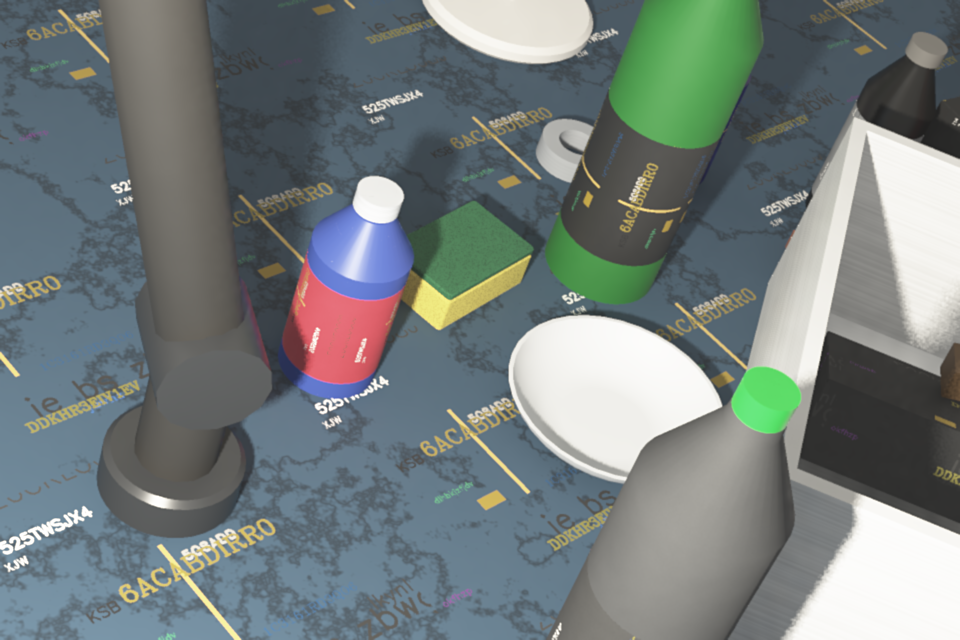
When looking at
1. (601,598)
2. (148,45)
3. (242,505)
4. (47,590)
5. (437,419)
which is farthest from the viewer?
(437,419)

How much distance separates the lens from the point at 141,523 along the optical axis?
112.7 centimetres

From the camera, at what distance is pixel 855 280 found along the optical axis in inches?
57.27

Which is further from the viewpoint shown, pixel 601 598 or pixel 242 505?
pixel 242 505

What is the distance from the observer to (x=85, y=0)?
59.38 inches

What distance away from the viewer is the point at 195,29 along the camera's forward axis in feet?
2.939

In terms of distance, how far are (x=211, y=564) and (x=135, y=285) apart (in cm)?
24.4

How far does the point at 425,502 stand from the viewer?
1.219 metres

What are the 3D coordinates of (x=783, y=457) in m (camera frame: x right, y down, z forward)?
(0.151, 0.069, 0.930)

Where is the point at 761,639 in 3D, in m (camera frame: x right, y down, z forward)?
(0.176, 0.199, 1.164)

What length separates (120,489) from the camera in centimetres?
111.9

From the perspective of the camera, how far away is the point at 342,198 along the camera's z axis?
141.8 centimetres

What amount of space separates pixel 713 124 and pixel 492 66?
0.339 m

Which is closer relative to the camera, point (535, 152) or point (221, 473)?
point (221, 473)

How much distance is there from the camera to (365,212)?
1178mm

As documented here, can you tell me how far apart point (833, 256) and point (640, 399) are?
184 millimetres

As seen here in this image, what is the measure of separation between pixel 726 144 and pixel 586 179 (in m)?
0.287

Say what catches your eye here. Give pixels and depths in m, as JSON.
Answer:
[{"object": "sponge", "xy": [462, 264], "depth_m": 1.345}, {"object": "bottle", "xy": [348, 294], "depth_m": 1.198}]
